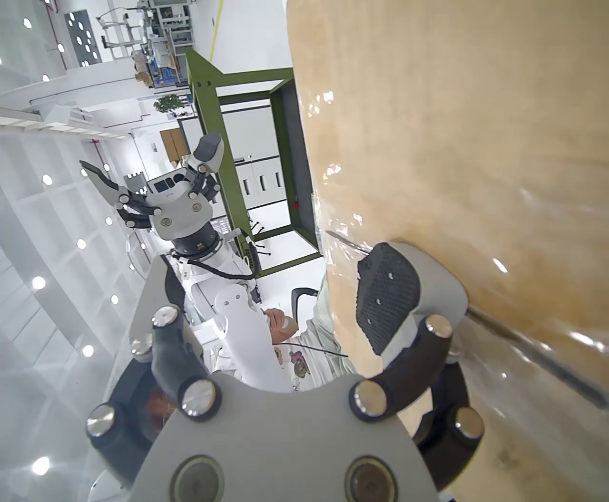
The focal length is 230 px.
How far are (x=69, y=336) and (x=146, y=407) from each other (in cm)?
548.9

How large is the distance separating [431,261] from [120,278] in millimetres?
6840

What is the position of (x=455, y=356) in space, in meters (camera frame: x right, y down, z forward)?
(0.055, 0.040, 0.075)

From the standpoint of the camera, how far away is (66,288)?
148.64 inches

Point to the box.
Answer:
(451, 119)

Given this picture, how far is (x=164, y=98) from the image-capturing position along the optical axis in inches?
178.76

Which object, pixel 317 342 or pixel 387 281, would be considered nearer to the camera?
pixel 387 281

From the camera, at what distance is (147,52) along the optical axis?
4.193 m

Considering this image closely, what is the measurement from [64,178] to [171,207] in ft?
21.021

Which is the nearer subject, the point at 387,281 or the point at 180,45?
the point at 387,281

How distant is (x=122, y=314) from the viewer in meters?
4.972

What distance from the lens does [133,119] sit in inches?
207.24

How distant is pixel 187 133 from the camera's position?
1.319 metres

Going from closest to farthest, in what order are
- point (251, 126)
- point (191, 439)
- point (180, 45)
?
point (191, 439)
point (251, 126)
point (180, 45)

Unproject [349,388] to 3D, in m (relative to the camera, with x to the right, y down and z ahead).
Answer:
(0.014, 0.040, 0.061)

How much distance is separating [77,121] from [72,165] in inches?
37.91

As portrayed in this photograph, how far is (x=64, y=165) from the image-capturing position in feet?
14.780

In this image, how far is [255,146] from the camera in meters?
1.612
